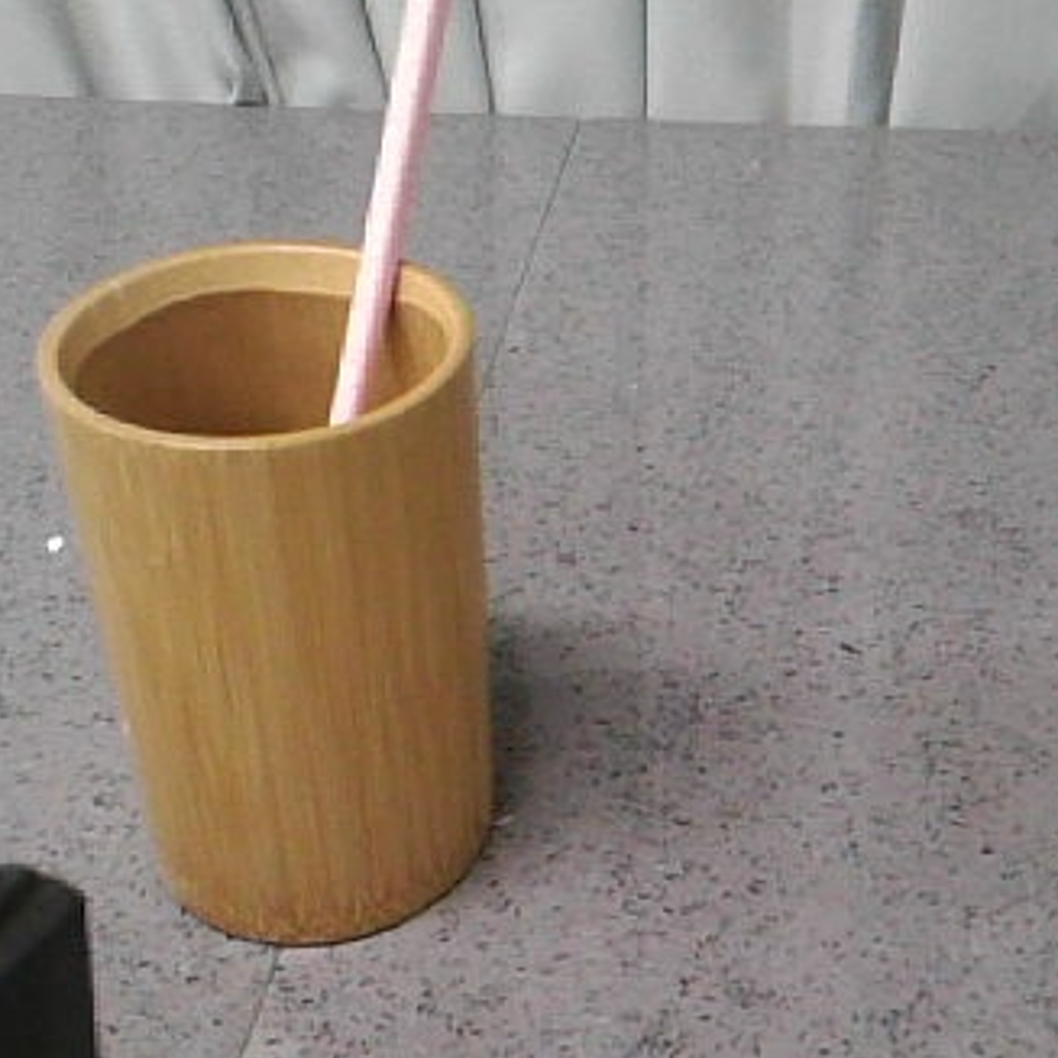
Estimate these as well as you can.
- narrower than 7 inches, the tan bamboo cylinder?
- yes
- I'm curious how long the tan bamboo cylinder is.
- 5.9 inches
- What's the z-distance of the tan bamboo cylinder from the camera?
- 11.3 inches
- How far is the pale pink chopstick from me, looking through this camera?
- 12.5 inches
